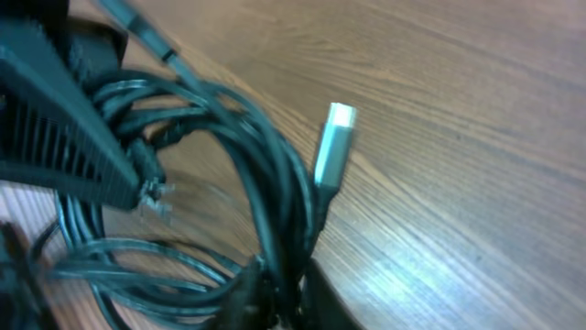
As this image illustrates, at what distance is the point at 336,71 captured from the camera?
404mm

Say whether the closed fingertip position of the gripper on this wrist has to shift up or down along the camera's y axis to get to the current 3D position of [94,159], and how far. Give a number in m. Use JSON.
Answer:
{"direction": "up", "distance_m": 0.036}

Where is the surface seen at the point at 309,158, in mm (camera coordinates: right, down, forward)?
(22, -6, 355)

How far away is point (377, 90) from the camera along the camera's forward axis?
0.377m

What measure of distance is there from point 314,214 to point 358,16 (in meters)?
0.433

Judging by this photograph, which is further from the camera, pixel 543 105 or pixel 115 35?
pixel 543 105

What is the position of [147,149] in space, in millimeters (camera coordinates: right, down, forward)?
(-57, -5, 117)

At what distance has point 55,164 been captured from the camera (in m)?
0.114

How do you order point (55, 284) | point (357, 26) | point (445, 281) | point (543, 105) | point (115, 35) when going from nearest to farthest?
1. point (115, 35)
2. point (445, 281)
3. point (543, 105)
4. point (55, 284)
5. point (357, 26)

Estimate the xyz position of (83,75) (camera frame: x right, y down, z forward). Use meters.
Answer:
(-0.084, -0.036, 0.120)

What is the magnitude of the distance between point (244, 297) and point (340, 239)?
252mm

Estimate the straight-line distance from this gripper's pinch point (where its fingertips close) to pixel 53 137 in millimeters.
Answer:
101

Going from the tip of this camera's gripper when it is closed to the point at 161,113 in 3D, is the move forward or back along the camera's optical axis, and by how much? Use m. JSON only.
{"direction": "forward", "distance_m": 0.020}

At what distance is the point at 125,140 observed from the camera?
4.63 inches

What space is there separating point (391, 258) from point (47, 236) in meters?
0.429

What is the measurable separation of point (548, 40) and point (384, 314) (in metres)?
0.375

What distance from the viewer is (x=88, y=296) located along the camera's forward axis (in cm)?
33.7

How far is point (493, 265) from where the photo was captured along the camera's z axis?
268 millimetres

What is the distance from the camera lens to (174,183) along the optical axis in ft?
1.247

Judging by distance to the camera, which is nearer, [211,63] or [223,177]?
[223,177]

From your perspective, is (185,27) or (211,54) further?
(185,27)

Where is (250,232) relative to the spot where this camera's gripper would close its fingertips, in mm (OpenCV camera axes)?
(-44, 42, 236)

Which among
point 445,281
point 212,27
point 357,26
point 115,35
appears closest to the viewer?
point 115,35

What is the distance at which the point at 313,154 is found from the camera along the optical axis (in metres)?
0.356

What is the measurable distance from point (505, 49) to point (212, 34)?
1.392ft

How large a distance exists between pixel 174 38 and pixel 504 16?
499 mm

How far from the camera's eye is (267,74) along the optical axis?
0.429 meters
